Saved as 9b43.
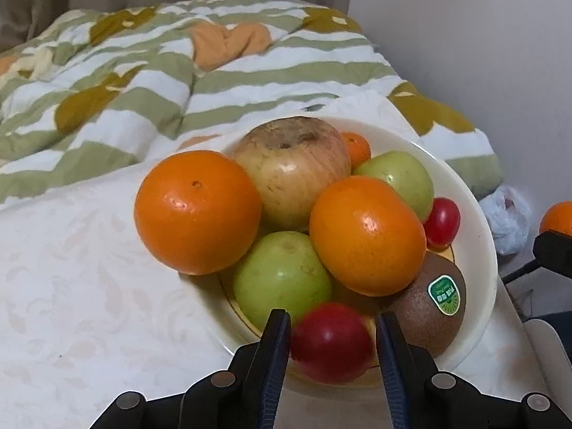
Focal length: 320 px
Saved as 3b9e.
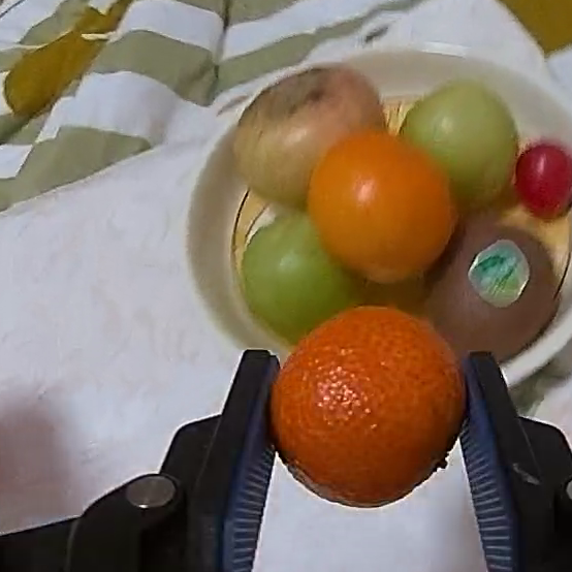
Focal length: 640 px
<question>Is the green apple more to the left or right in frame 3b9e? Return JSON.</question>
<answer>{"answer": "right"}</answer>
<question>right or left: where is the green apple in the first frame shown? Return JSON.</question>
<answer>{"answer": "right"}</answer>
